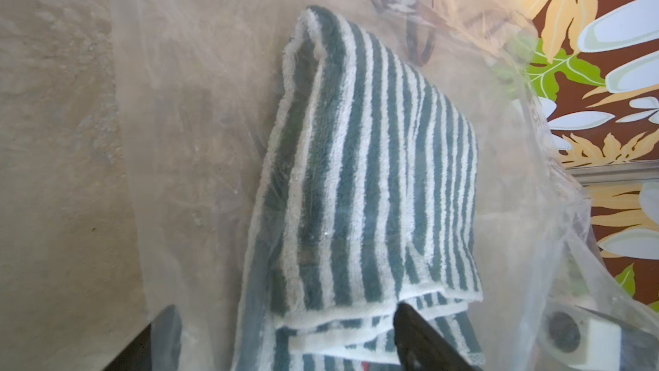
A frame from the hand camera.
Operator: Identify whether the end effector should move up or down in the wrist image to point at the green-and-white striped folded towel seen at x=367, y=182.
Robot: For the fingers to point right at the green-and-white striped folded towel seen at x=367, y=182, the wrist-cam view says move up.
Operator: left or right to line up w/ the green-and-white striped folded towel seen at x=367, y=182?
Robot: To line up with the green-and-white striped folded towel seen at x=367, y=182, the gripper must shift right.
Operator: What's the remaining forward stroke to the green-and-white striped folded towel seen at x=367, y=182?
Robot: To be level with the green-and-white striped folded towel seen at x=367, y=182, the gripper must still advance 55 millimetres.
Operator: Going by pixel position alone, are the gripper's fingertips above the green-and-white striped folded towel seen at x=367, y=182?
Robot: No.
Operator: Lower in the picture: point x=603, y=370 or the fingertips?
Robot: Point x=603, y=370 is lower in the picture.
